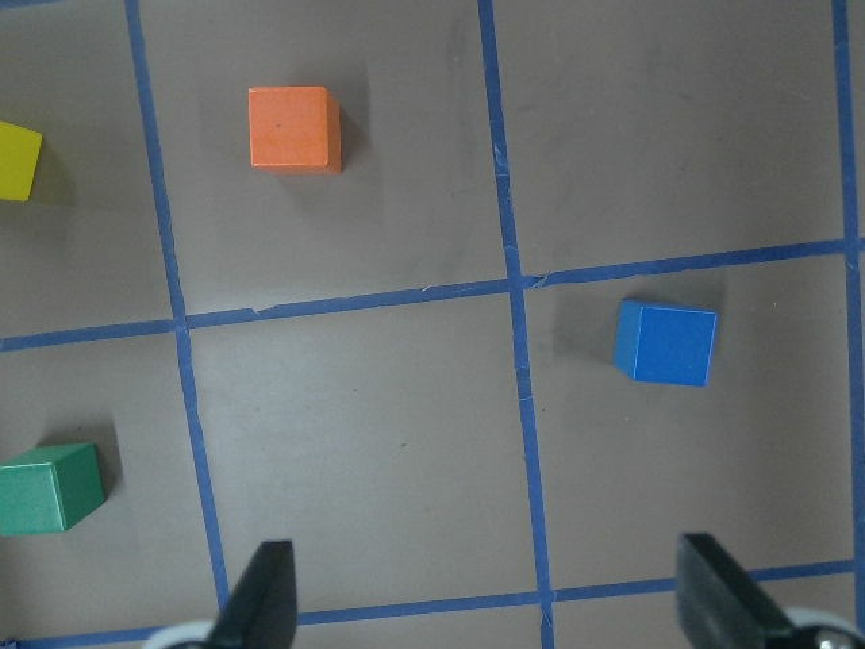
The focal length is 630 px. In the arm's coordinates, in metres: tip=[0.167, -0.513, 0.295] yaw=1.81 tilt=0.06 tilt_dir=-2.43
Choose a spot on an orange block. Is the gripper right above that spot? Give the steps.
Orange block: at (292, 118)
Spot straight below the gripper: (465, 381)
Offset right in the picture: about -0.105 m
Offset up in the picture: about 0.175 m
Picture right, in the arm's axes = (cos(yaw), sin(yaw)) = (cos(1.81), sin(1.81)) = (-0.237, 0.972)
Picture up, in the arm's axes = (-sin(yaw), cos(yaw)) = (-0.972, -0.237)
Move = offset right * picture right + offset up * picture up = -0.105 * (-0.237, 0.972) + 0.175 * (-0.972, -0.237) = (-0.145, -0.144) m
Goal = tip + move = (0.167, -0.513) + (-0.145, -0.144) = (0.022, -0.657) m
Length of the move = sqrt((-0.145)^2 + (-0.144)^2) = 0.204 m
Lined up (within 0.02 m)? 0.204 >= 0.02, so no
